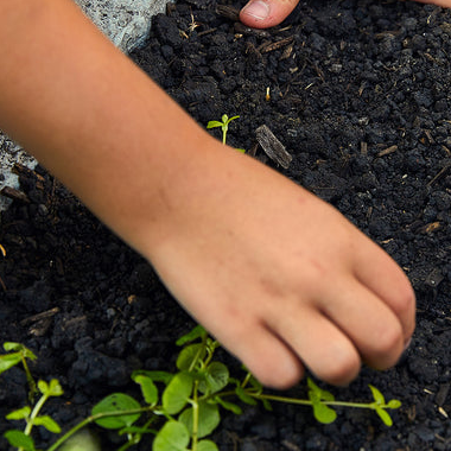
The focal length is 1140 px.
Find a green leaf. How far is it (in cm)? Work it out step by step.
Pixel: (116, 407)
Edges: (93, 415), (140, 406)
Apparent size = √((140 − 93)² + (415 − 406)²) = 48 px
Real size ≈ 1.9 cm
Distance from the camera = focal length × real size / apparent size = 1140 × 1.9 / 48 = 45.1 cm
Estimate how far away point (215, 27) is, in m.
0.602
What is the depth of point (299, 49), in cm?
59.6
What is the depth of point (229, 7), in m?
0.606
